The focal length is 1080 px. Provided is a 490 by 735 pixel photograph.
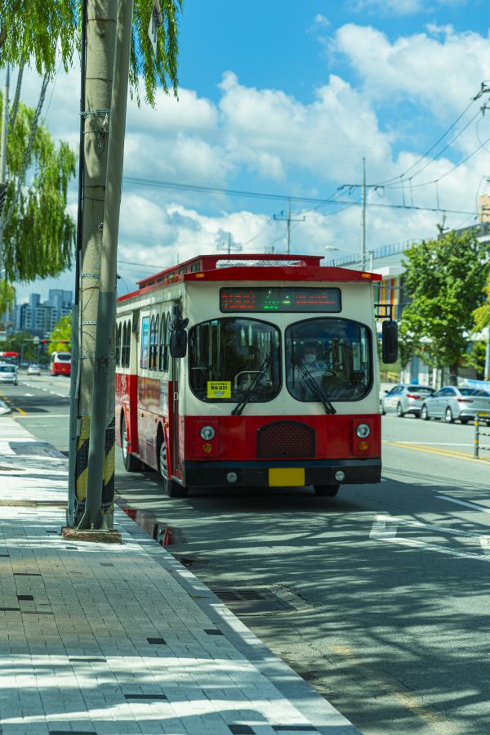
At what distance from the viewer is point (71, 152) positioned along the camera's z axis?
41594 millimetres

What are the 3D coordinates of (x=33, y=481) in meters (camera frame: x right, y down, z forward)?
(-3.04, 1.63, 15.43)

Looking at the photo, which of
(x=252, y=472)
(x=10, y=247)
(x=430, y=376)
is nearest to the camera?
(x=252, y=472)

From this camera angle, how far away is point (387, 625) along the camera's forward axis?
25.0 feet

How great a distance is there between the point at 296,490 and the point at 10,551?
23.2 ft

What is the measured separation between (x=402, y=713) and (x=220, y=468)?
7654 millimetres

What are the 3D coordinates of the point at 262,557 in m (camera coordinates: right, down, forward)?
(0.17, 1.83, 10.38)

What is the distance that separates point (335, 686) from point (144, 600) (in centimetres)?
201

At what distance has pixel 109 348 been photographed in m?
10.2

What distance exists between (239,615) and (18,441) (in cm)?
1625

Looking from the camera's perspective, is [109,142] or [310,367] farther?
[310,367]

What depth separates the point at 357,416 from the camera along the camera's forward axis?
13.4m

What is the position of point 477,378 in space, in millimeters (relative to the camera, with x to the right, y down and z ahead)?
(16214, 798, 75125)

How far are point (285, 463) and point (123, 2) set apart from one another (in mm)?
5869

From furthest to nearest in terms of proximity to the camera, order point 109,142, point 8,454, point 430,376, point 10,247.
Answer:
point 430,376
point 10,247
point 8,454
point 109,142

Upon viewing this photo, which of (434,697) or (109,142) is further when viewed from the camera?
(109,142)

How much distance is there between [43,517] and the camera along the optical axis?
11742 millimetres

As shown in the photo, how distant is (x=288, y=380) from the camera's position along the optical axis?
43.8 feet

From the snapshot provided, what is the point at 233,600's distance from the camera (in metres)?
8.50

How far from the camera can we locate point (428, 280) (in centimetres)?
6034

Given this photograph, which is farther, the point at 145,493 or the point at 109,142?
the point at 145,493

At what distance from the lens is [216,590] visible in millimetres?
8844

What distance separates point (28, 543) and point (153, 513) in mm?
3500
